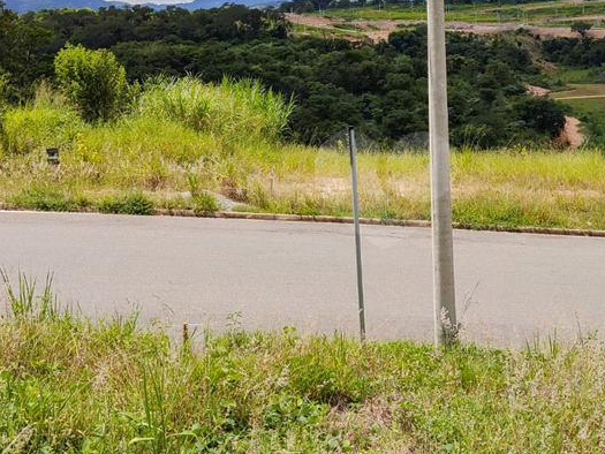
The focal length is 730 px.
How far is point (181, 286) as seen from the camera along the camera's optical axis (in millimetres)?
9431

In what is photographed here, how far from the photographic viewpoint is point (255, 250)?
11.3m

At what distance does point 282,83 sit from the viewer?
36.7 m

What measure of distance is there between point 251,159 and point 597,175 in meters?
7.67

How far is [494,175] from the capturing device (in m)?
15.6

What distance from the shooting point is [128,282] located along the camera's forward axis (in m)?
9.61

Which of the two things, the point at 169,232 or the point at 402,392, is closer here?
the point at 402,392

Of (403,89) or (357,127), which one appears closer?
(357,127)

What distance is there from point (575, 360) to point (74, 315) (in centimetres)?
512

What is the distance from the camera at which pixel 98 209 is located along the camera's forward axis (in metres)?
14.0

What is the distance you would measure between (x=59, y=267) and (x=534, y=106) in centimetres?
3938

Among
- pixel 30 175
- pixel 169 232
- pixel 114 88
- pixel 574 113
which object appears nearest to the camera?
pixel 169 232

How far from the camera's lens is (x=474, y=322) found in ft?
26.9

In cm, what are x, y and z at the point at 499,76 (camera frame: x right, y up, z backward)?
(1439, 1099, -5174)

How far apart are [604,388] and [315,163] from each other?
39.7ft

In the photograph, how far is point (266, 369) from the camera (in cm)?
561

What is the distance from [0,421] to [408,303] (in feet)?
17.1

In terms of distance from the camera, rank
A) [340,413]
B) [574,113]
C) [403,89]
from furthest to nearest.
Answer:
[574,113] > [403,89] > [340,413]

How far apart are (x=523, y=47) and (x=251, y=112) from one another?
6268 centimetres

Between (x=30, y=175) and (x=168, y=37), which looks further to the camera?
(x=168, y=37)

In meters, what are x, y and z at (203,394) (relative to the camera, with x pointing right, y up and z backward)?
(-0.66, -1.14, -5.18)

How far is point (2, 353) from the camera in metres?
6.03

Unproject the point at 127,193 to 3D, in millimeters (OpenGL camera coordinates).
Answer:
(-3311, 667, -14438)
